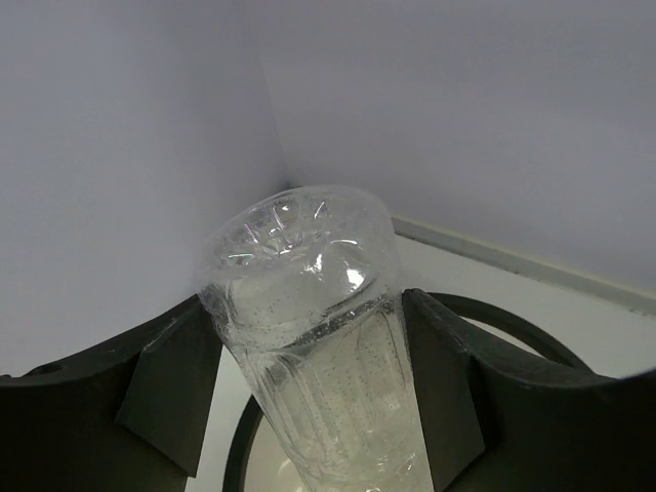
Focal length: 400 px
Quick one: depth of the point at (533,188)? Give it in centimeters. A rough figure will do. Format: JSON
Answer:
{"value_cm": 46}
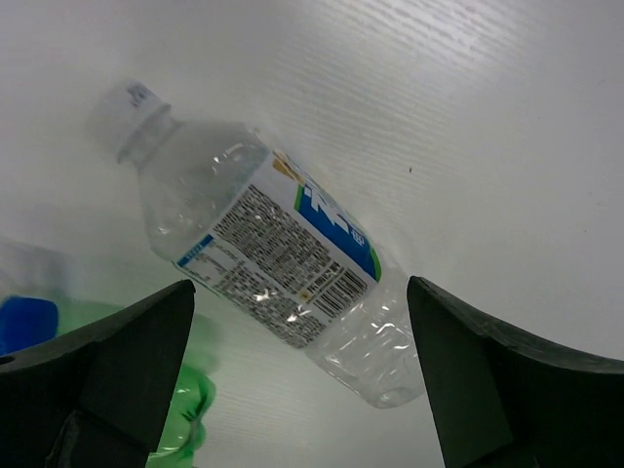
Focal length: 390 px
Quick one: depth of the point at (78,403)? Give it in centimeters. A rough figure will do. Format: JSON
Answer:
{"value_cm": 8}
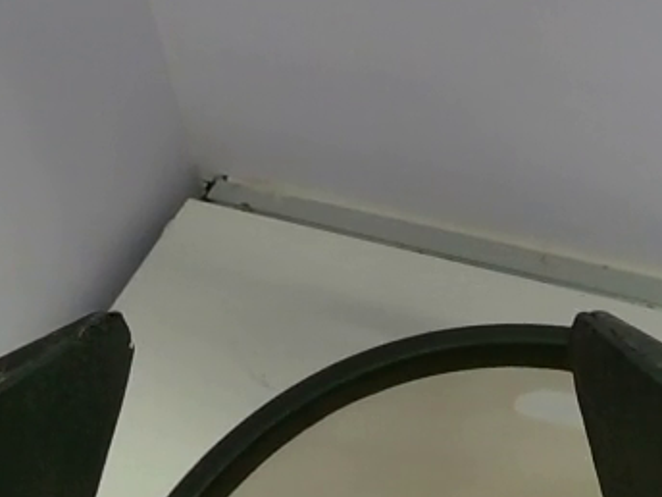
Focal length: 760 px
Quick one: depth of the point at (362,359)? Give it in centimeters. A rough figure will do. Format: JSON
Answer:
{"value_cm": 20}
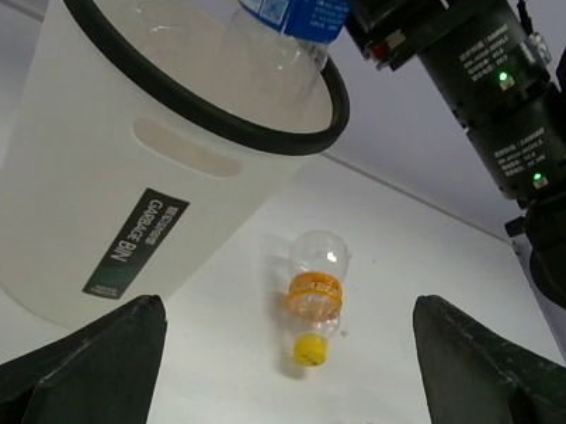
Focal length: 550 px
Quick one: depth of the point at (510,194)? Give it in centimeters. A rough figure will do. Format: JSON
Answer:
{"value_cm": 31}
